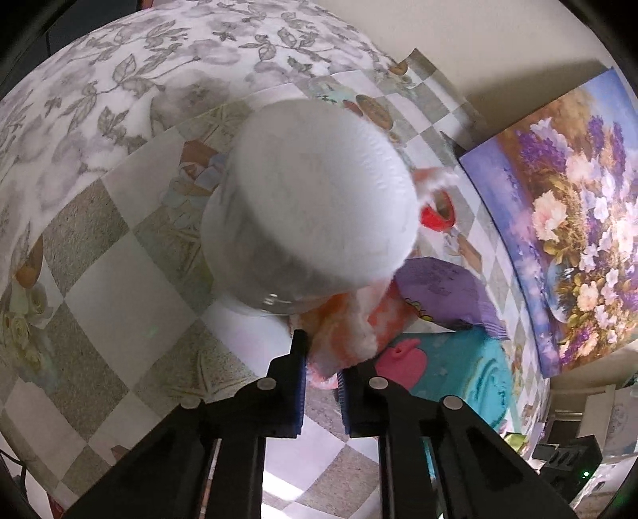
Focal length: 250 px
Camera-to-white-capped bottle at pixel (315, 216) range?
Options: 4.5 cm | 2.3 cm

4.5 cm

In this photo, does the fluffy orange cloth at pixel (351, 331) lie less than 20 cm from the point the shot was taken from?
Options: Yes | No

Yes

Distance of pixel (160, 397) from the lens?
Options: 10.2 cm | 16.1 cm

10.2 cm

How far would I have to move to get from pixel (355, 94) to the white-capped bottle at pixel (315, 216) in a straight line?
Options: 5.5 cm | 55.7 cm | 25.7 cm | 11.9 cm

25.7 cm

